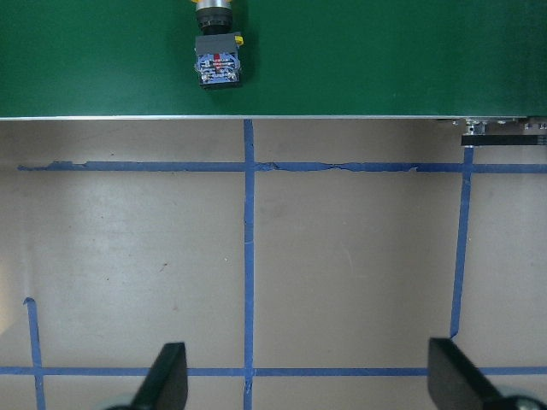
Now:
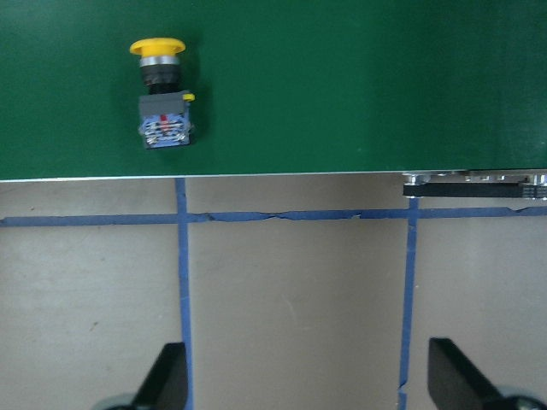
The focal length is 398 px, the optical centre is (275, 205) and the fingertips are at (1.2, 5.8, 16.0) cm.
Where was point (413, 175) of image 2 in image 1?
[474, 122]
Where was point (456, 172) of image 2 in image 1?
[517, 119]
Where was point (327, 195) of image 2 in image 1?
[387, 147]
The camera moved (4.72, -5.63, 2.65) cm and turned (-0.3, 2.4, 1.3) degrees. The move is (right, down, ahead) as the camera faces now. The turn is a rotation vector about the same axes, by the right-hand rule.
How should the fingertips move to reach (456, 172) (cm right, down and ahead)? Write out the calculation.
Match in image 1: (517, 119)
Lens distortion: small
Corrected for the turn = (517, 119) rotated by (0.3, -2.4, -1.3) degrees = (493, 114)
Disparity in y = 114 − 172 = -58 px
Pixels from centre = 114 − 205 = -91 px
Depth = (focal length × move down − pixels from centre × move ahead) / disparity = (398 × (-5.63) − (-91) × 2.65) / (-58) = (-2240.74 − (-241.15)) / (-58) = -1999.59 / (-58) = 34.5 cm
Right of the camera = (x − centre x) × depth / focal length = (456 − 275) × 34.5 / 398 = 15.7 cm
Down from the camera = (y − centre y) × depth / focal length = (172 − 205) × 34.5 / 398 = -2.9 cm
Offset = (right, down, depth) − fingertips = (15.7, -2.9, 34.5) − (1.2, 5.8, 16.0) = (14.5, -8.7, 18.5) cm
Between the fingers? no
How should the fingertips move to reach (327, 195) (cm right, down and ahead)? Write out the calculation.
Match in image 1: (387, 147)
Lens distortion: small
Corrected for the turn = (387, 147) rotated by (0.3, -2.4, -1.3) degrees = (368, 143)
Disparity in y = 143 − 195 = -52 px
Pixels from centre = 143 − 205 = -62 px
Depth = (focal length × move down − pixels from centre × move ahead) / disparity = (398 × (-5.63) − (-62) × 2.65) / (-52) = (-2240.74 − (-164.3)) / (-52) = -2076.44 / (-52) = 39.9 cm
Right of the camera = (x − centre x) × depth / focal length = (327 − 275) × 39.9 / 398 = 5.2 cm
Down from the camera = (y − centre y) × depth / focal length = (195 − 205) × 39.9 / 398 = -1.0 cm
Offset = (right, down, depth) − fingertips = (5.2, -1.0, 39.9) − (1.2, 5.8, 16.0) = (4.0, -6.8, 23.9) cm
Between the fingers? no
